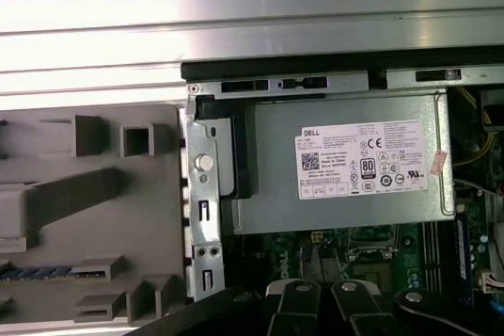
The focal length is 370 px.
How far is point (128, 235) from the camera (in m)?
0.367
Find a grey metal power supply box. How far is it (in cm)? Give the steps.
Position in the image: (344, 168)
Edges: (257, 166), (444, 153)
Span in pixels = sqrt((444 - 257)^2 + (166 - 153)^2) = 187 px
Actual span: about 11.2 cm
Distance from the camera = focal length * actual span / span in pixels = 370 * 11.2 / 187 = 22.2 cm
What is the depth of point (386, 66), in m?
0.213
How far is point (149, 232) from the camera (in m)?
0.368
